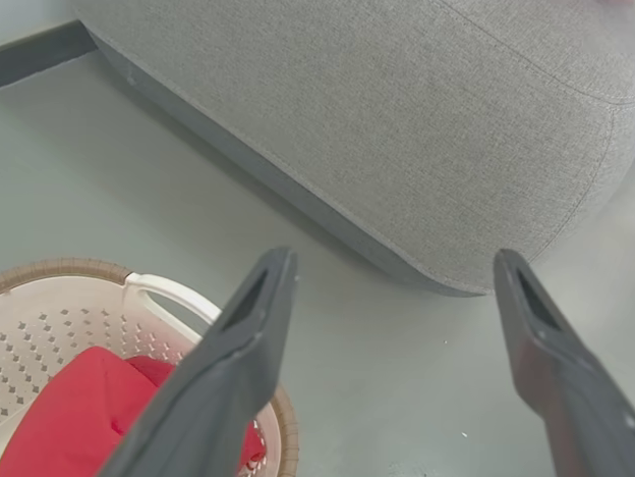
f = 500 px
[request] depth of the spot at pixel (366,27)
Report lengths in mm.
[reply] 359 millimetres
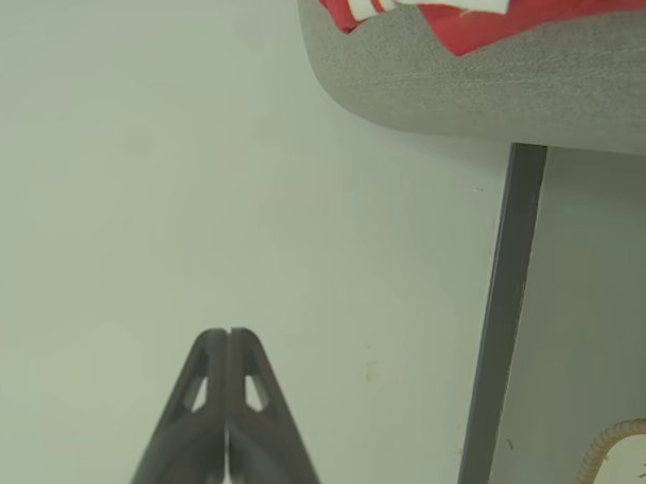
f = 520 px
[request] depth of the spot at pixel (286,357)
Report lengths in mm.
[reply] 656 millimetres
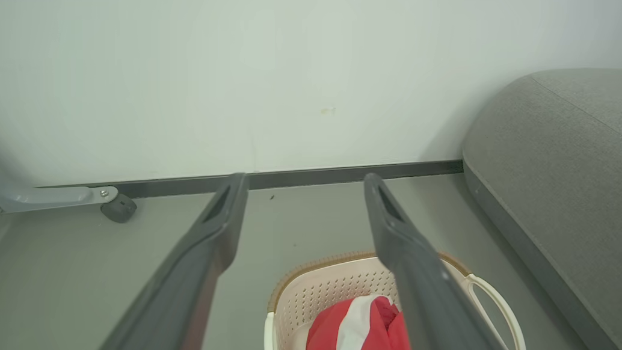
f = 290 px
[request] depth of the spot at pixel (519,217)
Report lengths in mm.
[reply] 539 millimetres
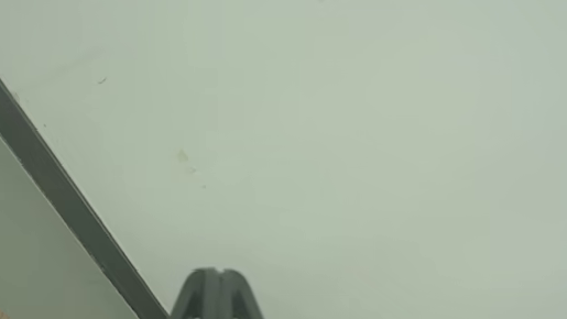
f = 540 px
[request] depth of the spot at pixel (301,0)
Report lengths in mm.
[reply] 559 millimetres
